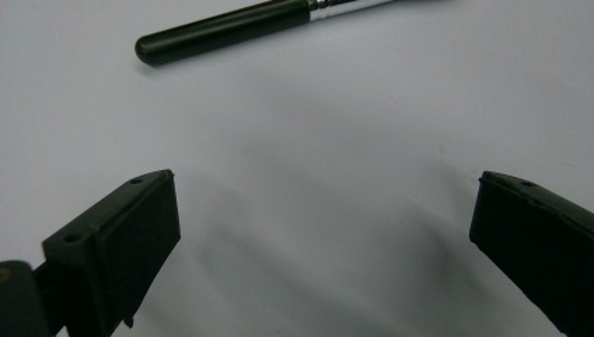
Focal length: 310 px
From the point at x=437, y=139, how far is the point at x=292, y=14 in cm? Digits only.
7.9
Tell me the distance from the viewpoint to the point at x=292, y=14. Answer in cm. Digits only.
12.8
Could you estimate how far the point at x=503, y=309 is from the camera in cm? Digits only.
9.7
